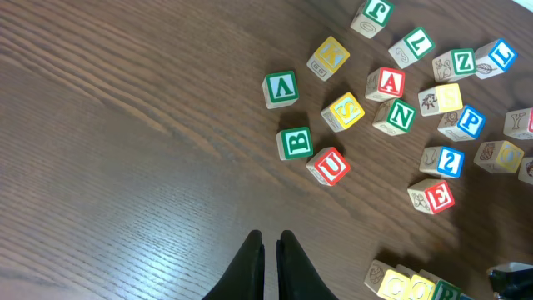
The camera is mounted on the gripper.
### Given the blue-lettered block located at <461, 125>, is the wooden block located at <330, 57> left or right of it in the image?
Left

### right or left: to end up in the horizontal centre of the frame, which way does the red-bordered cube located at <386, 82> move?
Left

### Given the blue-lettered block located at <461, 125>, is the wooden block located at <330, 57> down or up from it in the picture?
Up

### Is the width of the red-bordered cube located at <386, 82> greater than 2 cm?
Yes

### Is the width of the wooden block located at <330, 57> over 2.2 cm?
Yes

